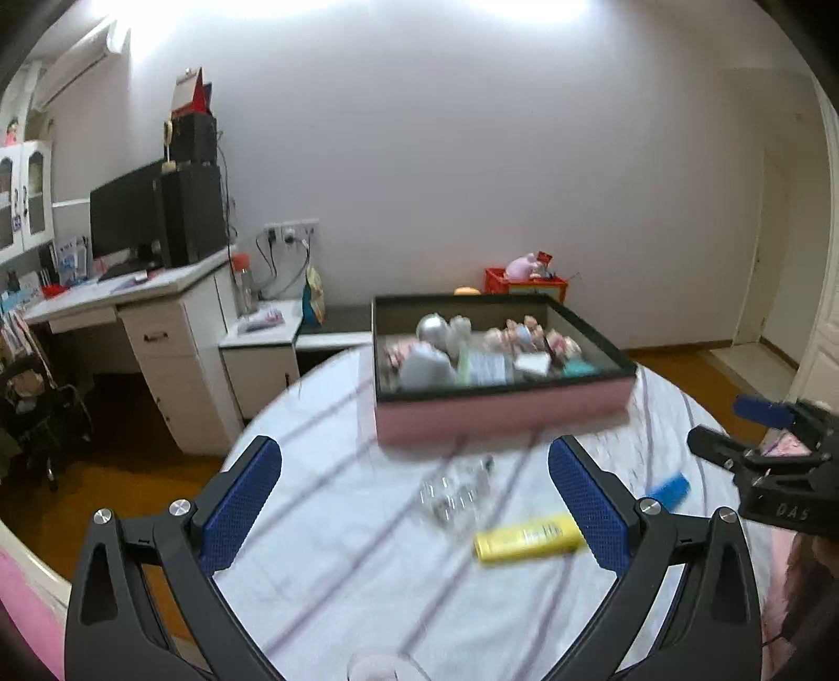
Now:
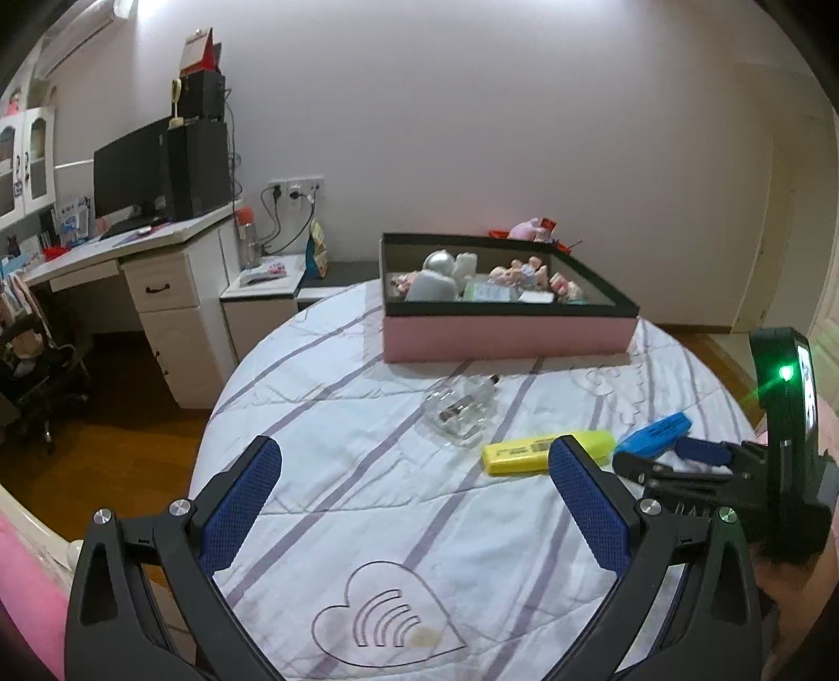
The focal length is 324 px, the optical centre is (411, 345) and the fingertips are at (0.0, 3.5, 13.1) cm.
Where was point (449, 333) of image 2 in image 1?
[443, 417]
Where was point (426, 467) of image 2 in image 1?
[420, 559]
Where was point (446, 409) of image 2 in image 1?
[440, 504]
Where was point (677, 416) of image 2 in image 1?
[675, 478]
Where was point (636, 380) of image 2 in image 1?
[634, 442]
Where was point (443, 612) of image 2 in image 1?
out of view
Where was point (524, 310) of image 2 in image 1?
[519, 388]
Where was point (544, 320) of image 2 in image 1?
[539, 394]
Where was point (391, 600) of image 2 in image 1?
out of view
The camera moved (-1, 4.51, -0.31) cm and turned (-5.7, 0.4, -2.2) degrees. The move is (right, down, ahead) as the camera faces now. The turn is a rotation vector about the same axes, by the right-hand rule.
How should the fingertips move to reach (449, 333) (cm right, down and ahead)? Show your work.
Same point in image 1: (443, 417)
Lens distortion: small
Without the rotation = (443, 417) rotated by (5.7, -0.4, 2.2) degrees = (438, 385)
Shift in y = 385 − 333 = 52 px
Pixels from centre = 385 − 345 = 40 px
Depth = (focal length × move down − pixels from centre × move ahead) ÷ shift = (324 × 4.51 − 40 × (-0.31)) ÷ 52 = (1461.24 − (-12.4)) ÷ 52 = 1473.64 ÷ 52 = 28.3 cm
Right of the camera = (x − centre x) × depth ÷ focal length = (449 − 411) × 28.3 ÷ 324 = 3.3 cm
Down from the camera = (y − centre y) × depth ÷ focal length = (333 − 345) × 28.3 ÷ 324 = -1.0 cm
Offset = (right, down, depth) − fingertips = (3.3, -1.0, 28.3) − (0.0, 3.5, 13.1) = (3.3, -4.5, 15.2) cm
Would closing now pinch that exact spot? no
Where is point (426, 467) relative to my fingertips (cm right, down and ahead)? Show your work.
Same point in image 1: (420, 559)
Lens distortion: too large to triangulate
Estimated depth ≈ 19.5 cm
Right of the camera ≈ 1.0 cm
Down from the camera ≈ 7.8 cm
Offset = (right, down, depth) − fingertips = (1.0, 7.8, 19.5) − (0.0, 3.5, 13.1) = (1.0, 4.3, 6.4) cm
Would closing now pinch that exact spot? no
